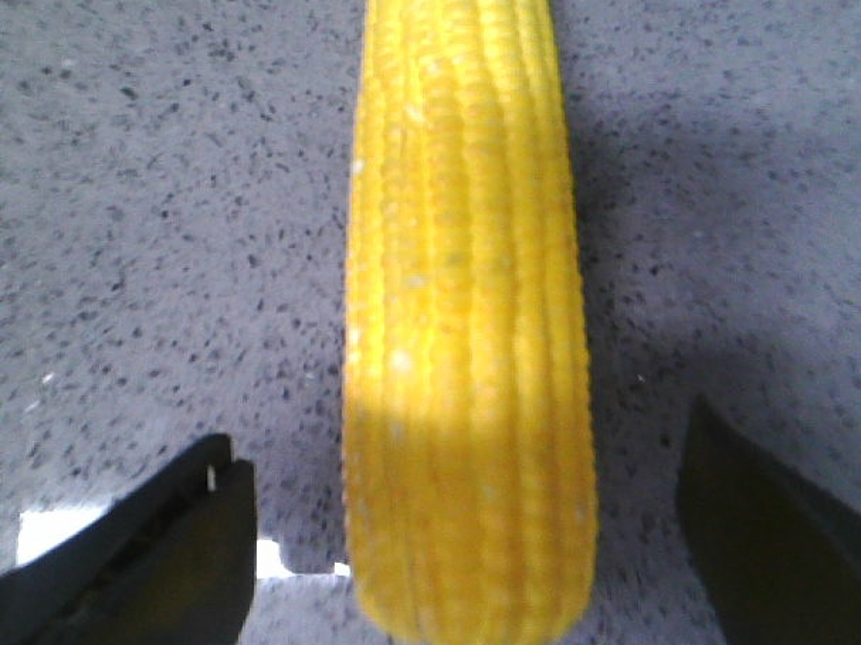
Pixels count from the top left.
Measured along the approach axis, the fingertips are short of the bright yellow corn cob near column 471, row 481 by 0.9 cm.
Relative to where the gripper currently aims, the bright yellow corn cob lies 0.1 cm right and 0.7 cm down.
